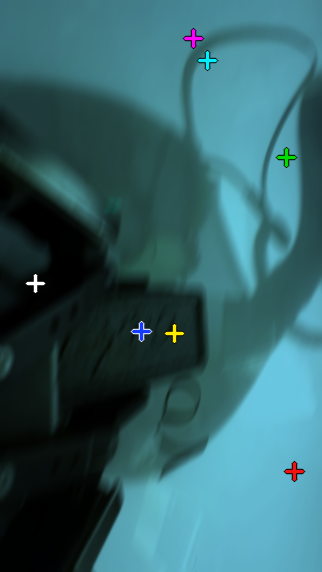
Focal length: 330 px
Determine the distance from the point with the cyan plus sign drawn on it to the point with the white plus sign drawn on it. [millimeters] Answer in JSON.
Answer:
{"value_mm": 280}
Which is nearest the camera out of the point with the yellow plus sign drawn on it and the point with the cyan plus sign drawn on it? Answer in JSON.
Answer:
{"value": "point with the yellow plus sign drawn on it"}
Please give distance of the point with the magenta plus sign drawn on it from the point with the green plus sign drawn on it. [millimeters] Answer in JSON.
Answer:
{"value_mm": 169}
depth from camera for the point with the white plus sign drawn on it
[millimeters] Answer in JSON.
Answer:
{"value_mm": 106}
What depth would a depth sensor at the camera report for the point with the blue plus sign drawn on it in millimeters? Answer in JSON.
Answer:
{"value_mm": 163}
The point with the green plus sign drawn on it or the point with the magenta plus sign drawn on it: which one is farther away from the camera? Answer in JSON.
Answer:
{"value": "point with the green plus sign drawn on it"}
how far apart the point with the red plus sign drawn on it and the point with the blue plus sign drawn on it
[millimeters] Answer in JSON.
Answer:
{"value_mm": 388}
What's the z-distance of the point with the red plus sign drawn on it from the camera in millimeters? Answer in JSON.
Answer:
{"value_mm": 426}
